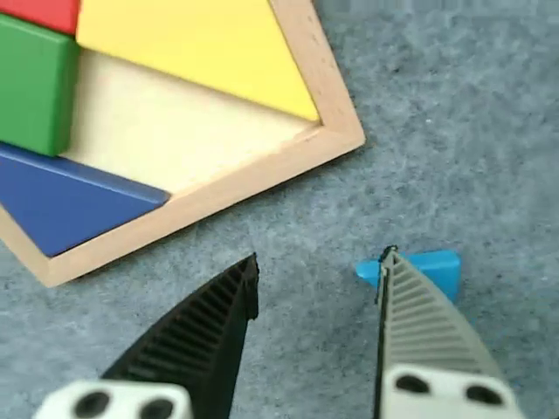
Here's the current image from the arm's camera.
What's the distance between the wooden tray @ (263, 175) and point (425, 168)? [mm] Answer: I get 52 millimeters.
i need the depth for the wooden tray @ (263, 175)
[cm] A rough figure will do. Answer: 12 centimeters or so.
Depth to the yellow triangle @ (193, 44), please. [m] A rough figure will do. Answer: I'd say 0.10 meters.
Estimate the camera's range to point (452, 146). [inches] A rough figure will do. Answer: Roughly 5 inches.
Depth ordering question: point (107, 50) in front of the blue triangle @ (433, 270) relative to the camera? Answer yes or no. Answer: yes
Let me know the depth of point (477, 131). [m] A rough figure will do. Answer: 0.12 meters or so.
